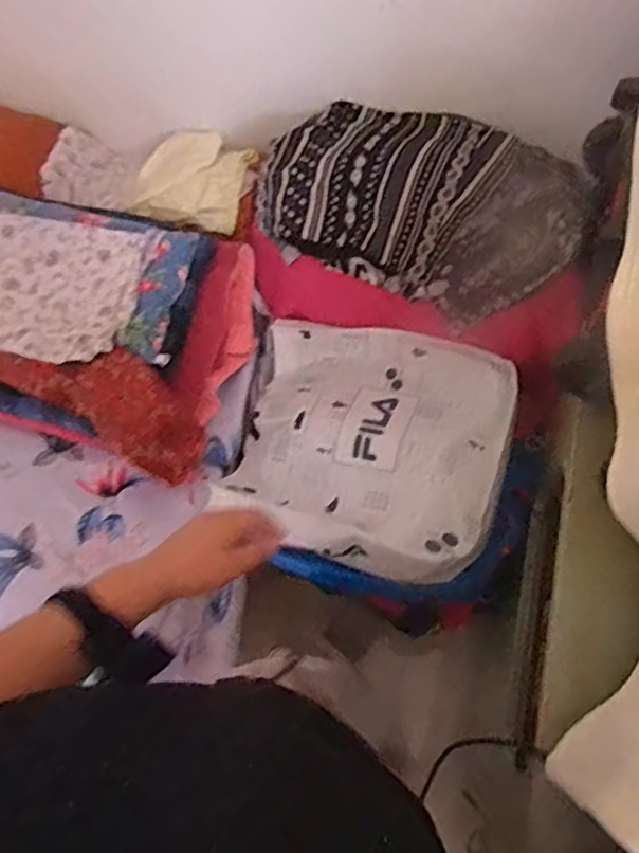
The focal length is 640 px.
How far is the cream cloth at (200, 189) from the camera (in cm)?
107.9
